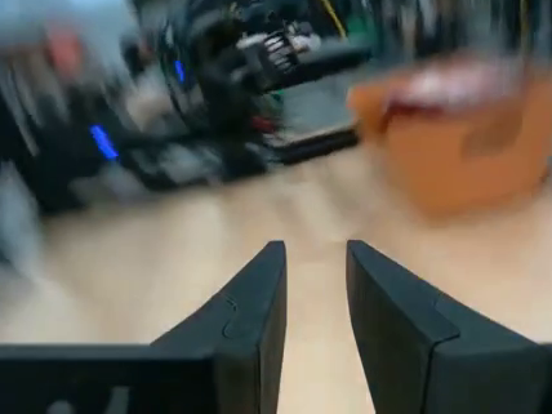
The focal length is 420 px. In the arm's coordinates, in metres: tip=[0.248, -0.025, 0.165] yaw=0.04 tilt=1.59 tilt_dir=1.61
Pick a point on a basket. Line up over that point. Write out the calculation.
Basket: at (471, 130)
Where the gripper would land: below the picture
Offset right in the picture ≈ 0.151 m
Offset up in the picture ≈ 0.308 m
Picture right, in the arm's axes = (cos(yaw), sin(yaw)) = (cos(0.04), sin(0.04)) = (0.999, 0.040)
Picture up, in the arm's axes = (-sin(yaw), cos(yaw)) = (-0.040, 0.999)
Move = offset right × picture right + offset up × picture up = 0.151 × (0.999, 0.040) + 0.308 × (-0.040, 0.999) = (0.139, 0.314) m
Goal = tip + move = (0.248, -0.025) + (0.139, 0.314) = (0.387, 0.289) m
Length of the move = √(0.139² + 0.314²) = 0.343 m
Lined up before moving (within 0.02 m)? 0.343 ≥ 0.02, so no
